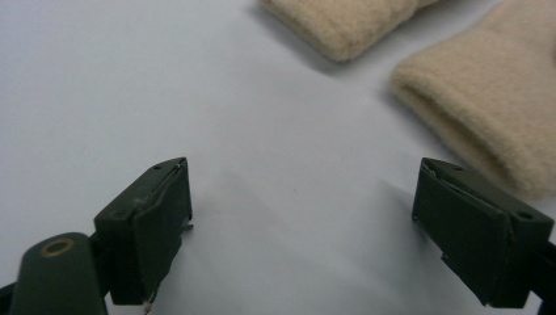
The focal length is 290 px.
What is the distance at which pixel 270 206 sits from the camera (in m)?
0.11

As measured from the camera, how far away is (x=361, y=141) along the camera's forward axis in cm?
12.0

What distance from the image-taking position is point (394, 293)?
93 millimetres

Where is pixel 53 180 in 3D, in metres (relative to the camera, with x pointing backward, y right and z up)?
(-0.112, -0.089, -0.009)

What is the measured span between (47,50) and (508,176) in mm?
214

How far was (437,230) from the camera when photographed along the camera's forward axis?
0.258 feet

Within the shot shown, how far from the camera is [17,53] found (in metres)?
0.14

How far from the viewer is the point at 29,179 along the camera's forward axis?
0.11 m

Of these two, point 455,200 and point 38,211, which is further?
point 38,211

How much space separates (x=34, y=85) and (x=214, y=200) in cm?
10.8

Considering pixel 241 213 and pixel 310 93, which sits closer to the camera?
pixel 241 213

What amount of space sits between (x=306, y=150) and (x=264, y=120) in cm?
2.3

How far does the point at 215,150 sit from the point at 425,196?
0.08 metres

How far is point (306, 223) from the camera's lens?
10.4 centimetres

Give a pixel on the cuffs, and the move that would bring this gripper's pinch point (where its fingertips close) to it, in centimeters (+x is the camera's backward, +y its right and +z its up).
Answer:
(420,59), offset (-0.5, 5.0, 4.7)

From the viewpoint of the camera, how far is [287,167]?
0.375 ft

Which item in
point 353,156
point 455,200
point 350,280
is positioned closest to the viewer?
point 455,200

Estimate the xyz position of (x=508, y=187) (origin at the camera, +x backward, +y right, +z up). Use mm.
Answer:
(-101, 82, -11)
